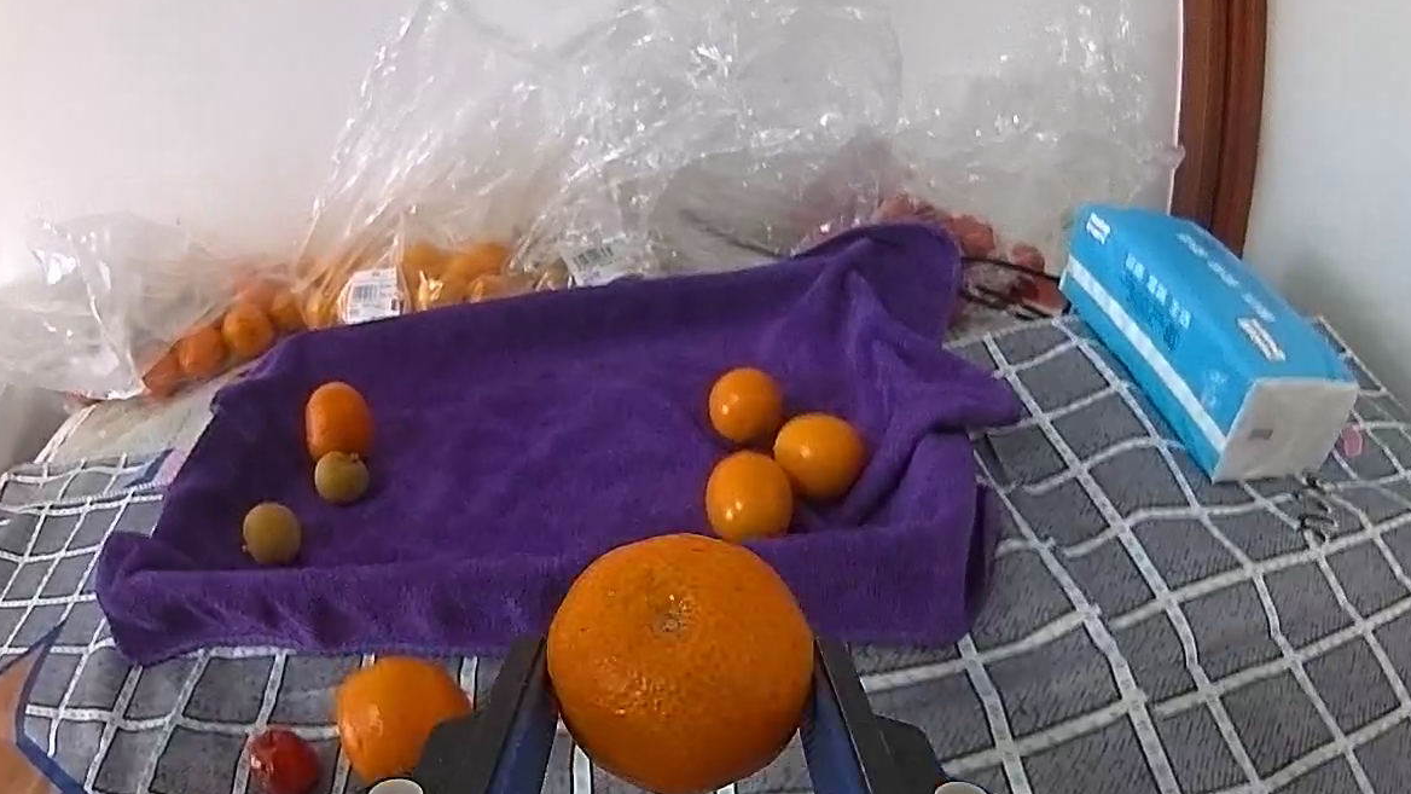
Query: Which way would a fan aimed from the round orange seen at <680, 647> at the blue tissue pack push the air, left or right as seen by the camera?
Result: Right
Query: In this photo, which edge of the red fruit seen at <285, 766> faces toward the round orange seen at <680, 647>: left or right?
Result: Right
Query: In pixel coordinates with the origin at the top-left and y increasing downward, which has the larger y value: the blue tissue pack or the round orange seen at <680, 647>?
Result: The round orange
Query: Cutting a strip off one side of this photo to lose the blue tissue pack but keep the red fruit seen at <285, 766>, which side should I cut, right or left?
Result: Right
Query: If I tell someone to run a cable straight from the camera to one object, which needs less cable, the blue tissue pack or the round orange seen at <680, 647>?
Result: The round orange
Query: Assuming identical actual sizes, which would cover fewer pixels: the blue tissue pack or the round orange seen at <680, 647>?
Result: The blue tissue pack
